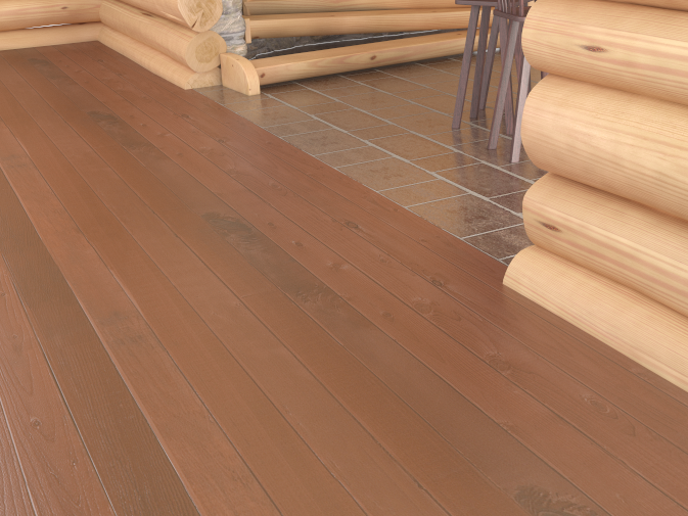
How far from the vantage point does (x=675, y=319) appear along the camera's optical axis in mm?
3119

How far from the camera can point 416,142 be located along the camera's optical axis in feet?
19.2

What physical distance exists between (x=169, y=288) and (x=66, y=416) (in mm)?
985

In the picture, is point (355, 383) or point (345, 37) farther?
point (345, 37)

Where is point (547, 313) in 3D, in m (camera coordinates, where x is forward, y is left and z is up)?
(3.55, -0.80, -0.22)

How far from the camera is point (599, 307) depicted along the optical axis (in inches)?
132

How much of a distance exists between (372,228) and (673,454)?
210cm

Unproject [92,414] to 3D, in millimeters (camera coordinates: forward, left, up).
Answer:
(3008, 824, -512)

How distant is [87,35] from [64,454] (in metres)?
8.05

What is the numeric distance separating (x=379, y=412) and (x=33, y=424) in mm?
1119

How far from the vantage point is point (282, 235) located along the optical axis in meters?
4.41

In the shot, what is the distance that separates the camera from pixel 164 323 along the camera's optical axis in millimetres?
3594

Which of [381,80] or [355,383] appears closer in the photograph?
[355,383]

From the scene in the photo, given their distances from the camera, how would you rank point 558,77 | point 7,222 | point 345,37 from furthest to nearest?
point 345,37
point 7,222
point 558,77

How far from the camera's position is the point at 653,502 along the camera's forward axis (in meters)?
2.48

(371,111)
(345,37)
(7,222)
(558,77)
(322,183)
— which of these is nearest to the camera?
(558,77)

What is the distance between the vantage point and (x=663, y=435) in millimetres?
2764

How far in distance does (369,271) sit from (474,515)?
1.67 m

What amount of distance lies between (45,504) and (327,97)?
4970 millimetres

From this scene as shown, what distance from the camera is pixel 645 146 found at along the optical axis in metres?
3.00

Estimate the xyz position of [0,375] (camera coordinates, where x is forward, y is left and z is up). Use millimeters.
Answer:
(3266, 1221, -417)

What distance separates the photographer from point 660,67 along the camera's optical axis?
2.90m

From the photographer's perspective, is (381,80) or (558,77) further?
(381,80)
